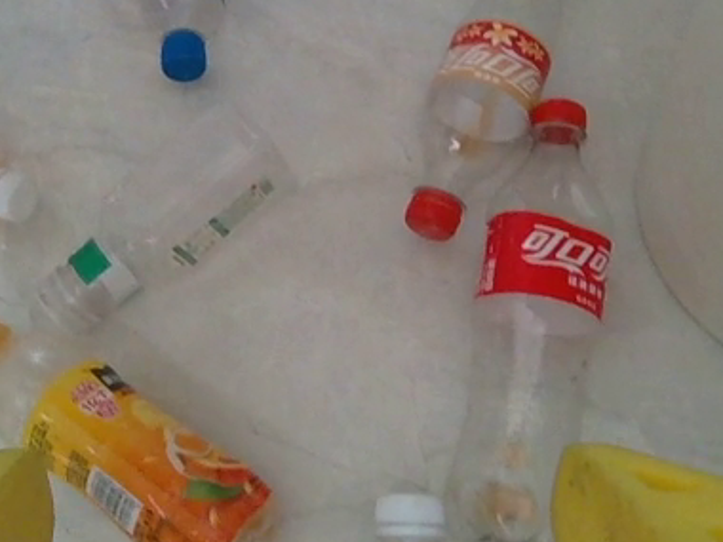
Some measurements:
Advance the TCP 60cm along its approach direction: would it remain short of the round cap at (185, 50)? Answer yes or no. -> No
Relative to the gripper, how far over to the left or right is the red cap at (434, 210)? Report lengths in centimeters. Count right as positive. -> +7.8
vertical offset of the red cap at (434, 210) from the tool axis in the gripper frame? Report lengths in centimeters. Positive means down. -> +11.2
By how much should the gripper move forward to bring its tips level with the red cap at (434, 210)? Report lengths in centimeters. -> 30.0
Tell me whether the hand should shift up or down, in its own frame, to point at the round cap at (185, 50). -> down
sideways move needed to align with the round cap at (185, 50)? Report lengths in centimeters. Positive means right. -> -7.1
